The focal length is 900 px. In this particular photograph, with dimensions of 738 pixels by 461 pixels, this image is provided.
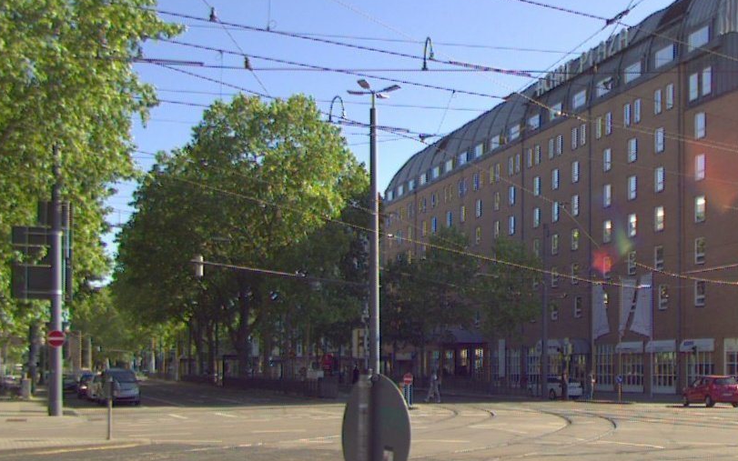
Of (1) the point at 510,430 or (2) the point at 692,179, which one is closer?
(1) the point at 510,430

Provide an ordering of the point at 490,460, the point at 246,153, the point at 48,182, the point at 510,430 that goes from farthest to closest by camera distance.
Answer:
1. the point at 246,153
2. the point at 48,182
3. the point at 510,430
4. the point at 490,460

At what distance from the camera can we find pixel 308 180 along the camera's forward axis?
53.2 meters

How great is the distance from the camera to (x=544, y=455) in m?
15.4

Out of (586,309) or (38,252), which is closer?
(38,252)

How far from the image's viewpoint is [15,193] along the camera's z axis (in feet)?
129

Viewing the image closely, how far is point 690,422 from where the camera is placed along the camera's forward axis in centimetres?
2352

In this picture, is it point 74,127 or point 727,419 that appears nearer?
point 727,419

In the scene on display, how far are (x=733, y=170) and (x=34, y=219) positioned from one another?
1641 inches

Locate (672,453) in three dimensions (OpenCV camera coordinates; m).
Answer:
(5.51, 3.86, 15.45)

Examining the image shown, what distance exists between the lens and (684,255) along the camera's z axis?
6022 centimetres

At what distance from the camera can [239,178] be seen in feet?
191

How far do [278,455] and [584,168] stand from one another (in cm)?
6132

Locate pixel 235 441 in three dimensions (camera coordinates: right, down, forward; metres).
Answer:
(-2.69, 4.15, 18.36)

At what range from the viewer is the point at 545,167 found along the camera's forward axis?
79358 millimetres

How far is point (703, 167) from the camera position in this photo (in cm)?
5908

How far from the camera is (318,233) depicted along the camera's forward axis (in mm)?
51743

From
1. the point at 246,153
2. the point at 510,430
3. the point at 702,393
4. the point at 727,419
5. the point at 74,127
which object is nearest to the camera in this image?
the point at 510,430

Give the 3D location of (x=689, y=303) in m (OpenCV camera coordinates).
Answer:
(22.00, 4.67, 59.42)

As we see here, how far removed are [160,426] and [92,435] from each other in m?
3.74

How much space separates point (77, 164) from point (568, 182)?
160 ft

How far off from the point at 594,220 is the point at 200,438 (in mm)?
56487

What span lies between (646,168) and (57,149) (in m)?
43.2
